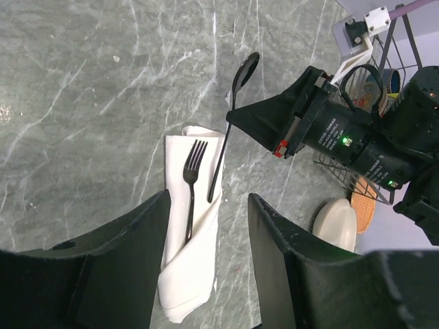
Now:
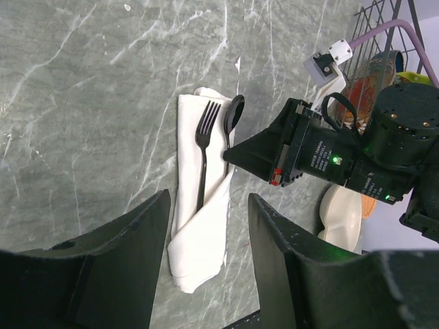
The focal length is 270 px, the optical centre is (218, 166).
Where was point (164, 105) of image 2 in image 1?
[154, 146]
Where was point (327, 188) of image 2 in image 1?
[321, 206]
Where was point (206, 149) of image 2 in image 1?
[194, 184]
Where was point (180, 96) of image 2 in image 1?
[167, 137]
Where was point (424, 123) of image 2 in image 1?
moved
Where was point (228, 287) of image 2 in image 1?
[219, 311]
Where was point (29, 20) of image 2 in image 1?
[22, 84]
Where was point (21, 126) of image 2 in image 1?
[16, 182]
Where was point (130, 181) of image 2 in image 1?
hidden
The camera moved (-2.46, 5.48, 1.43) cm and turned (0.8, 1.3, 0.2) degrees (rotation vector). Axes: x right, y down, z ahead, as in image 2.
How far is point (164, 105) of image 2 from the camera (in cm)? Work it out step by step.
Match in image 1: (154, 146)
Lens distortion: small
Without the rotation = (154, 146) rotated by (-0.8, -1.3, -0.2) degrees = (147, 150)
Parallax in y = 150 - 105 = 45 px
Pixels from centre = 150 - 166 = -16 px
Depth = (focal length * move down - pixels from centre * move ahead) / parallax = (270 * 5.48 - (-16) * 1.43) / 45 = (1479.6 - (-22.88)) / 45 = 1502.48 / 45 = 33.4 cm
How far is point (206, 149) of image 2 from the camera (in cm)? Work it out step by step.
Match in image 1: (194, 184)
Lens distortion: small
Without the rotation = (194, 184) rotated by (-0.8, -1.3, -0.2) degrees = (188, 188)
Parallax in y = 188 - 149 = 39 px
Pixels from centre = 188 - 166 = 22 px
Depth = (focal length * move down - pixels from centre * move ahead) / parallax = (270 * 5.48 - 22 * 1.43) / 39 = (1479.6 - 31.46) / 39 = 1448.14 / 39 = 37.1 cm
